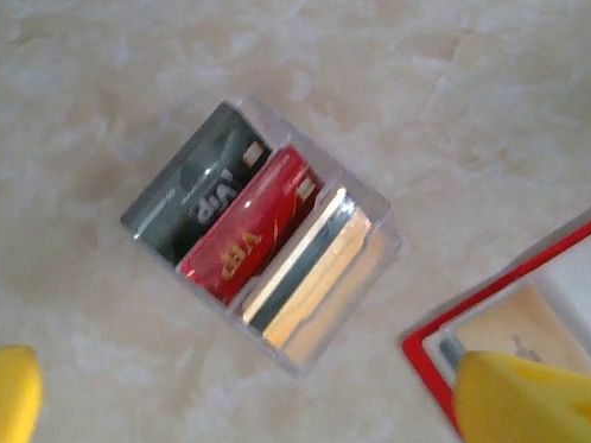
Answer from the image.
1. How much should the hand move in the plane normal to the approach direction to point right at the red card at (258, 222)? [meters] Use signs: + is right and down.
(0.006, 0.049)
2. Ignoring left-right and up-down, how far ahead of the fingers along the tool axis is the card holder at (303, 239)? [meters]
0.143
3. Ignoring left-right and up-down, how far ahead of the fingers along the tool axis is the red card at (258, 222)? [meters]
0.153
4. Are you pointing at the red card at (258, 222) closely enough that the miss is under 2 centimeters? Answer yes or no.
no
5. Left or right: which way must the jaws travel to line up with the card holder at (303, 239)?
right
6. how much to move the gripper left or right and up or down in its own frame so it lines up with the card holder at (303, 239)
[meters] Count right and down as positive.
(0.029, 0.053)
